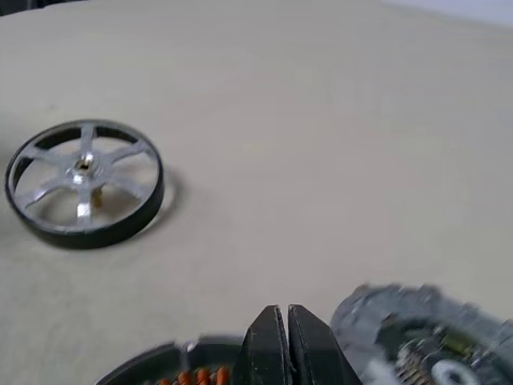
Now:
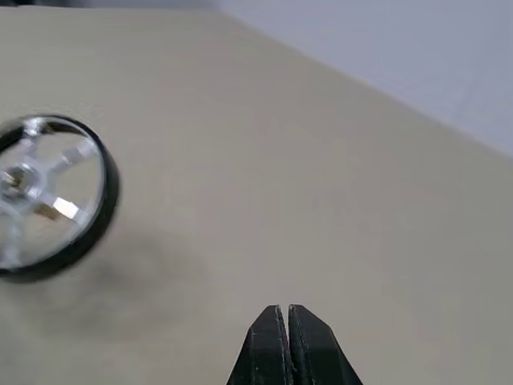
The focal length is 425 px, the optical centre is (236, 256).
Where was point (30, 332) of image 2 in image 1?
[94, 290]
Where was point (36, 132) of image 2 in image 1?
moved
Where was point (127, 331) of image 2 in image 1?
[196, 273]
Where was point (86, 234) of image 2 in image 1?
moved
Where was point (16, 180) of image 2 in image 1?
moved
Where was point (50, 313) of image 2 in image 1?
[111, 268]
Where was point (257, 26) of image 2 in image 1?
out of view
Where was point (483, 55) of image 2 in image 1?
out of view
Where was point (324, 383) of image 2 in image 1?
on the gripper
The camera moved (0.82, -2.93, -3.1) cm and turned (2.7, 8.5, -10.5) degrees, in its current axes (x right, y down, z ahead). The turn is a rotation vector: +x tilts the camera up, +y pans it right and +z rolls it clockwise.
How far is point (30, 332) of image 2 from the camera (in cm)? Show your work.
Match in image 1: (94, 290)
Lens distortion: small
With the camera's turn undone = (94, 290) rotated by (-2.7, -8.5, 10.5) degrees = (13, 279)
Shift in y = 279 - 332 = -53 px
Pixels from centre = 279 - 256 = 23 px
Depth = (focal length × move down - pixels from centre × move ahead) / shift = (425 × (-2.93) - 23 × (-3.1)) / (-53) = (-1245.25 - (-71.3)) / (-53) = -1173.95 / (-53) = 22.2 cm
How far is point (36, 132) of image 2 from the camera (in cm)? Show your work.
Match in image 1: it moved, so can't triangulate
Depth ≈ 20.7 cm
